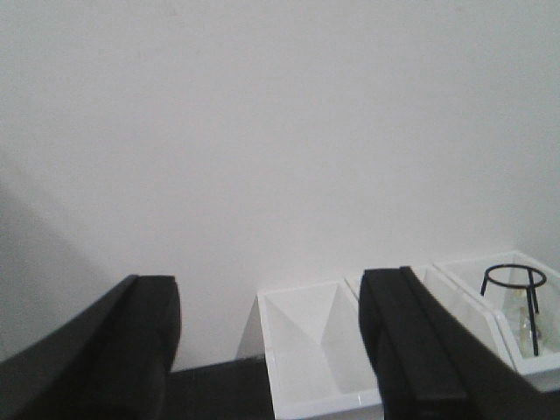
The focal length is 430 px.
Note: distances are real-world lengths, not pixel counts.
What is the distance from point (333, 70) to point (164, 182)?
324 millimetres

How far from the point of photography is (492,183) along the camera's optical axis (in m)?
0.748

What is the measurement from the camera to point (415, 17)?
26.72 inches

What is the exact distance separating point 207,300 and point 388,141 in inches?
16.08

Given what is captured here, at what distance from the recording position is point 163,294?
10.5cm

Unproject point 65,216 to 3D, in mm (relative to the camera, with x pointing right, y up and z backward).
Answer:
(-322, -41, -687)

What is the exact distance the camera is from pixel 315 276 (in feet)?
2.462

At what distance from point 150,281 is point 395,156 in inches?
26.10

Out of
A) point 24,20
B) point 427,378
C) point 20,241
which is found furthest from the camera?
point 20,241

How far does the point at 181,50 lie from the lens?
2.151 feet

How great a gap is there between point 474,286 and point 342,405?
1.149 ft

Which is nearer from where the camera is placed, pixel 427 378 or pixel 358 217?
pixel 427 378

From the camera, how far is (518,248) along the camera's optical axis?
779 mm

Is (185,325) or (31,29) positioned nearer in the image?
(31,29)

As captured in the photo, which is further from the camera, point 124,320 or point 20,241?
point 20,241

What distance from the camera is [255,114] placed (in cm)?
68.6

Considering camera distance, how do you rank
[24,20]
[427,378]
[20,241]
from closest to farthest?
[427,378]
[24,20]
[20,241]

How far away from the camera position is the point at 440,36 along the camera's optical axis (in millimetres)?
688

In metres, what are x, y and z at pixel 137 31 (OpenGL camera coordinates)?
(-0.194, 0.239, -0.644)

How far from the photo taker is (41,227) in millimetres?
686

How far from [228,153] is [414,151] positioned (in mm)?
311

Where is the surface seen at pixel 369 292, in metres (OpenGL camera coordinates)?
(0.024, -0.024, -0.103)

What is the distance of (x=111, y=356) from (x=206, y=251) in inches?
25.47
